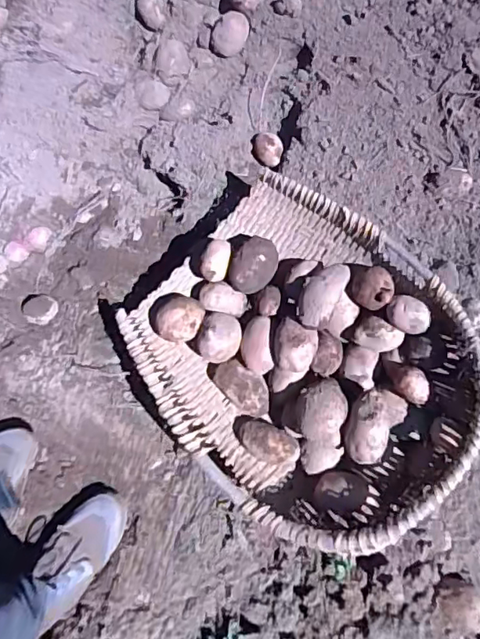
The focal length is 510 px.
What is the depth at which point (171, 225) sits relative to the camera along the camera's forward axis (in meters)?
1.09

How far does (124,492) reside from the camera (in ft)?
3.53

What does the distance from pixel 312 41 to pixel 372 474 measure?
92.1 centimetres

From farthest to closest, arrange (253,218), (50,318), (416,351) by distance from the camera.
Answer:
(50,318) > (253,218) > (416,351)

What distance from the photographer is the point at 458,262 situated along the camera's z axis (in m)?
1.00

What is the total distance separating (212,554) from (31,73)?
99.7 centimetres

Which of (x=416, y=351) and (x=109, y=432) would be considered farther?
(x=109, y=432)

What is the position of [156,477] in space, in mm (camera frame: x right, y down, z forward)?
(-141, 267, 1069)

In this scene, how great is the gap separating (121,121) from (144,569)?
0.85 meters

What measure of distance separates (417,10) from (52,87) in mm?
866

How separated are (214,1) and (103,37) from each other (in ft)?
0.91

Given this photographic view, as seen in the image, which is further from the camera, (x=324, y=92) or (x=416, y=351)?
(x=324, y=92)

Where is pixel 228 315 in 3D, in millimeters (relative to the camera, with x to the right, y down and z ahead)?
(-16, -18, 957)

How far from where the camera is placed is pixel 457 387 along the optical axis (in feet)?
2.87

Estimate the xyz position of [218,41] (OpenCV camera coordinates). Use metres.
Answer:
(-0.055, -0.664, 1.122)

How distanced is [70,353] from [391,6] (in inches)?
41.65

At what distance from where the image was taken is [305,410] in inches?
34.35

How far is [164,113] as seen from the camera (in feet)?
3.66

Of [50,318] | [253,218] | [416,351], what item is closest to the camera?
[416,351]

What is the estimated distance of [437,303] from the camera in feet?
2.74

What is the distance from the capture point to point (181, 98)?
43.86 inches

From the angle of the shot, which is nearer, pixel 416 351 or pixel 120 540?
pixel 416 351

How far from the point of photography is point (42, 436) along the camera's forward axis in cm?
107.3
